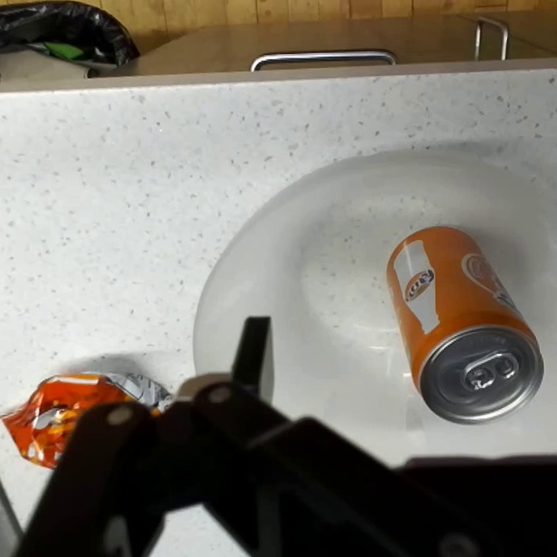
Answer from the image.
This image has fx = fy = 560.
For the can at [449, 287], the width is 2.1 inches.
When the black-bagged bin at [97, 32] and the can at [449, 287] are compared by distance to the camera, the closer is the can.
